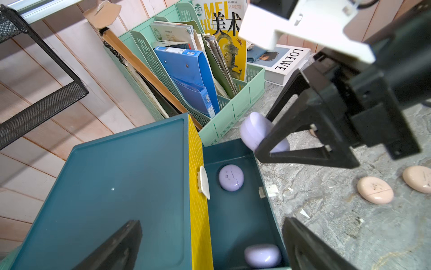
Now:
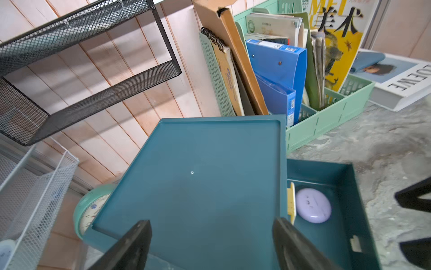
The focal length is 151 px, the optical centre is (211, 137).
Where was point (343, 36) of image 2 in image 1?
[234, 35]
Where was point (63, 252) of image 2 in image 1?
out of view
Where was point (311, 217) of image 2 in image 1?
[231, 187]
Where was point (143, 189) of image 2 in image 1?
[62, 224]
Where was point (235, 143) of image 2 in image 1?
[149, 148]
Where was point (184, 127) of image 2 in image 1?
[100, 148]
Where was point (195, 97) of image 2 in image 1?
[122, 111]
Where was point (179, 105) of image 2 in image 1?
[106, 124]
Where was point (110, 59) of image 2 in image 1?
out of view
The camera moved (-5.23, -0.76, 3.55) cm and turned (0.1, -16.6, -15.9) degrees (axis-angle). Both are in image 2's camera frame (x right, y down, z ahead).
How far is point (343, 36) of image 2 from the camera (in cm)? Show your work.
Same point in image 1: (234, 35)
Lens distortion: small, but non-square pixels can throw off triangulation
Depth by eye ≈ 36.0 cm
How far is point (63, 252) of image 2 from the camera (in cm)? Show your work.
Same point in image 1: out of view, so can't triangulate
Depth by eye ≈ 41.1 cm
